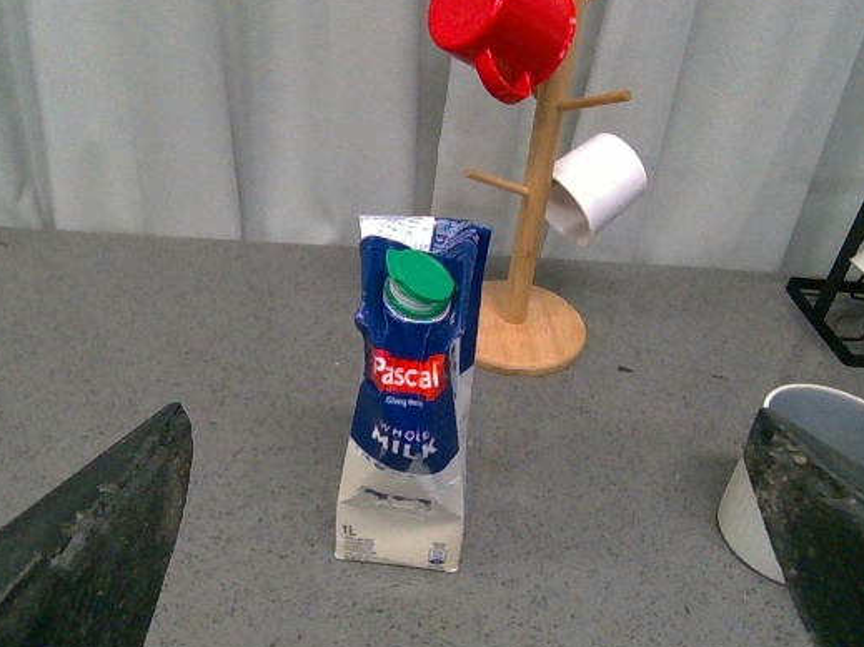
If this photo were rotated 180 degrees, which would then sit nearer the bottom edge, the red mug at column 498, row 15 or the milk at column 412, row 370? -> the red mug
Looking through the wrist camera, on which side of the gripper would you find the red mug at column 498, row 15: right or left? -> right
